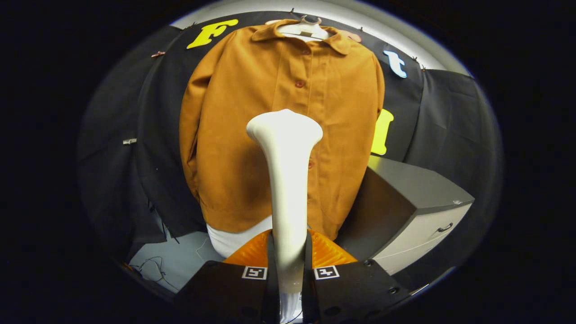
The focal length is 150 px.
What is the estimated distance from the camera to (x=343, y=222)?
1.112 ft

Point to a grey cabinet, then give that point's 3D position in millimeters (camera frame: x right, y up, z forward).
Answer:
(405, 197), at (158, -47, 157)

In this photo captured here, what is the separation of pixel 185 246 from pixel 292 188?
4.282 ft

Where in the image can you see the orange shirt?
(252, 135)

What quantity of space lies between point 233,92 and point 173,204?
0.93 m

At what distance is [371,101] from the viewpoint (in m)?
0.25

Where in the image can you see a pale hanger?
(305, 28)

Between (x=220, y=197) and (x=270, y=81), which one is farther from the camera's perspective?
(x=220, y=197)

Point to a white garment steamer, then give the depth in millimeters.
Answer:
[286, 180], 123 millimeters

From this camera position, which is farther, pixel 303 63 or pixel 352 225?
pixel 352 225

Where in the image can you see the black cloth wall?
(148, 135)

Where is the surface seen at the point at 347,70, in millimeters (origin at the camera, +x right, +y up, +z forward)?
(116, 234, 228)

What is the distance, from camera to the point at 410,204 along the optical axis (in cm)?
14.3

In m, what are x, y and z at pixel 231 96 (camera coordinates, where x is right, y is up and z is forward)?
(-0.109, 0.149, 0.223)

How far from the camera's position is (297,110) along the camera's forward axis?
246 mm

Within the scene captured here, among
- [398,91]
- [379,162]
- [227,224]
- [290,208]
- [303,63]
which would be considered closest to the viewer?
[290,208]

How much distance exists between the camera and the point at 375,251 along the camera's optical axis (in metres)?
0.19

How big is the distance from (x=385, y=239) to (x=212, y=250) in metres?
1.17

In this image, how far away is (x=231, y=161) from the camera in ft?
0.83

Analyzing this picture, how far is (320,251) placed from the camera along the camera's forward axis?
9.4 centimetres

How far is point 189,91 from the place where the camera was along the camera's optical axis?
19.9 cm

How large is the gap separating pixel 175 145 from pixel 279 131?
72.5 cm
